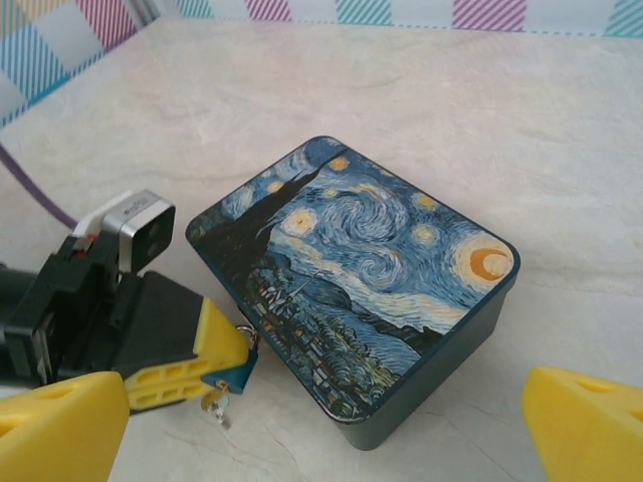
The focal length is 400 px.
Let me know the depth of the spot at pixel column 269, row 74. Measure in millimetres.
That's 527 millimetres.
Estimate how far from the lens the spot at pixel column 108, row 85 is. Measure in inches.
The spot at pixel column 108, row 85 sits about 23.9 inches away.
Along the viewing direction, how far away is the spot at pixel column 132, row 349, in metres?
Depth: 0.182 metres.
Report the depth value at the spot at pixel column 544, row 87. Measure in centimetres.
Its depth is about 40.0 centimetres.
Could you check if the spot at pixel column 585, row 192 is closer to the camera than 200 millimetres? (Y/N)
N
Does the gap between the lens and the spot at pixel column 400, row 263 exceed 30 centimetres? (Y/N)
N
